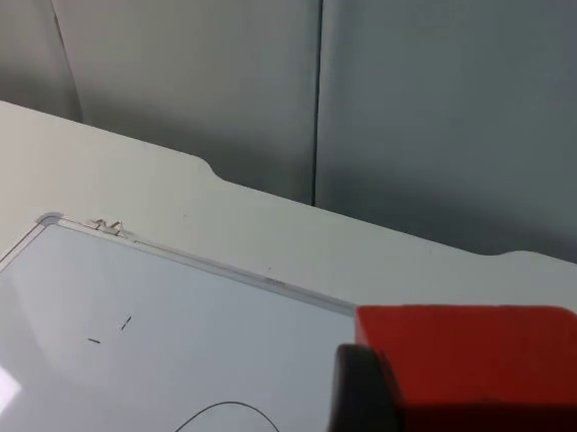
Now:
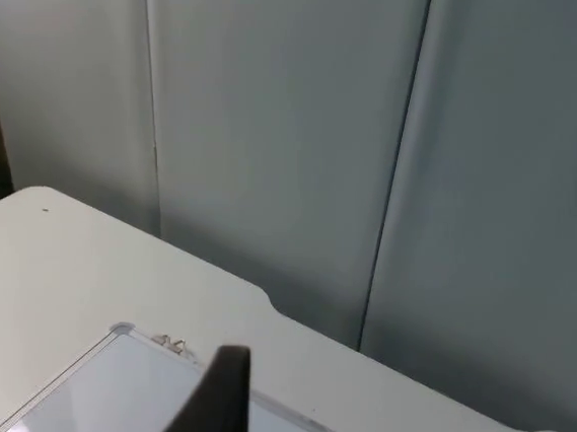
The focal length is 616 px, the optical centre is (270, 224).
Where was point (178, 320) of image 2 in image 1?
[113, 203]
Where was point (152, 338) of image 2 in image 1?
[85, 224]
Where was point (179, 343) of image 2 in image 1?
[117, 224]
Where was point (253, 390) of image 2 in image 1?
[202, 259]
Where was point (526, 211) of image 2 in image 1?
[471, 5]
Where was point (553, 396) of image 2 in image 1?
[518, 214]
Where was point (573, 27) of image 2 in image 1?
out of view
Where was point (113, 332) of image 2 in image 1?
[39, 224]
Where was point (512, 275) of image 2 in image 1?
[463, 87]
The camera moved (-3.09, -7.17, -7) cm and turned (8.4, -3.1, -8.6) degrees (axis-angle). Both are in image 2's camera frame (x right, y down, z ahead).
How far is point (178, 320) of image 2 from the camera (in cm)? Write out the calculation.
Match in image 1: (113, 203)
Lens distortion: small
Corrected for the turn = (113, 203) rotated by (-8.4, 3.1, 8.6) degrees = (146, 272)
Shift in y = 272 - 320 = -48 px
Pixels from centre = 272 - 224 = 48 px
Depth = (focal length * move down - pixels from centre * move ahead) / shift = (616 * (-7.17) - 48 * (-7)) / (-48) = (-4416.72 - (-336)) / (-48) = -4080.72 / (-48) = 85.0 cm
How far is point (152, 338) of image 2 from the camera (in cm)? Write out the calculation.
Match in image 1: (85, 224)
Lens distortion: small
Corrected for the turn = (85, 224) rotated by (-8.4, 3.1, 8.6) degrees = (115, 289)
Shift in y = 289 - 338 = -49 px
Pixels from centre = 289 - 224 = 65 px
Depth = (focal length * move down - pixels from centre * move ahead) / shift = (616 * (-7.17) - 65 * (-7)) / (-49) = (-4416.72 - (-455)) / (-49) = -3961.72 / (-49) = 80.9 cm
